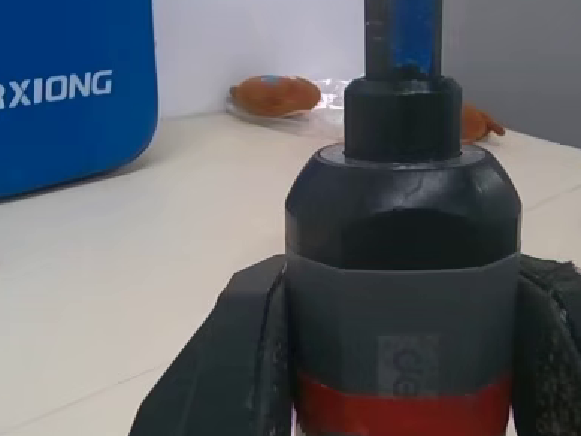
Weighing the spot at pixel (90, 388) against the spot at pixel (542, 312) for camera distance, the nearer is the spot at pixel (542, 312).
Relative to the camera, the spot at pixel (520, 151) sits at a depth of 0.63 meters.
The spot at pixel (17, 111) sits 0.43 meters from the camera.
